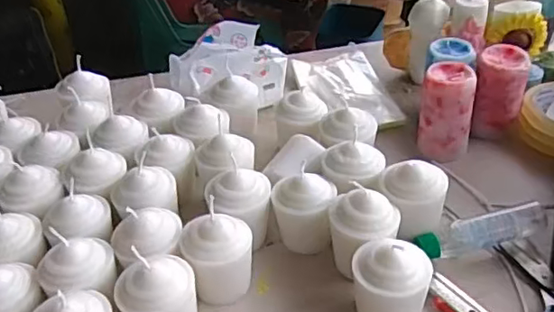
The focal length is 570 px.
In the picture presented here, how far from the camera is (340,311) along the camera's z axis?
1.518 feet

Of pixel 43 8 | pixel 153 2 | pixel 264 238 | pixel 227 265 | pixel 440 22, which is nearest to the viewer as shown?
pixel 227 265

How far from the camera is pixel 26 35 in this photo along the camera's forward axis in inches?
72.83

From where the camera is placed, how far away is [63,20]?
6.898 ft

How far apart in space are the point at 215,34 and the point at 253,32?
4.7cm

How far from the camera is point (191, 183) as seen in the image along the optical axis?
57.4 centimetres

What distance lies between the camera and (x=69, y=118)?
0.601m

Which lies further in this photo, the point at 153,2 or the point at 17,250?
the point at 153,2

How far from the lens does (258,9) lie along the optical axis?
4.988 ft

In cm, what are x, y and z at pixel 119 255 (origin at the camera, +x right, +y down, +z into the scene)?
(-12.7, 8.0, 45.8)

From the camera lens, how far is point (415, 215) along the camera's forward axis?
480 mm

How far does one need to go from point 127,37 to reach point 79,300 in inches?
75.52

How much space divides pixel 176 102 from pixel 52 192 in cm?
16.3

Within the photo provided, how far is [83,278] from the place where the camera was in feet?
1.409

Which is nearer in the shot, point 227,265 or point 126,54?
point 227,265

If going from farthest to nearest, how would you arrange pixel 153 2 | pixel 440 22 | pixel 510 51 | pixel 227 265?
pixel 153 2 > pixel 440 22 > pixel 510 51 > pixel 227 265

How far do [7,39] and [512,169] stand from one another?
1.714m

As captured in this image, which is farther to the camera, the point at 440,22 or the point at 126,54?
the point at 126,54

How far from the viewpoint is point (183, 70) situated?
0.673 meters

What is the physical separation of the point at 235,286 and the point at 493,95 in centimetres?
34.1

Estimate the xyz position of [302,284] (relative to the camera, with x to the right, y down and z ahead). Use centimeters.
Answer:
(2.2, 11.0, 48.6)

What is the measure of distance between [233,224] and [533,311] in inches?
9.70

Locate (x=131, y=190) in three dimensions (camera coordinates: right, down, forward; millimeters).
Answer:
(-129, 31, 502)
